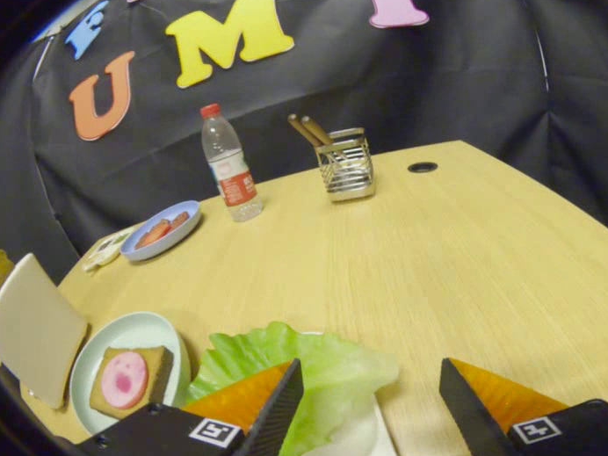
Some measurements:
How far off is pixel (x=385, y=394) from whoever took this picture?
6.2 inches
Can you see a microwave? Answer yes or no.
No
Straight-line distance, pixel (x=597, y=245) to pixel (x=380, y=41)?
30.3 inches
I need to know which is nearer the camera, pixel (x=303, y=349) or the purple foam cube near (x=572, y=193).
Not found
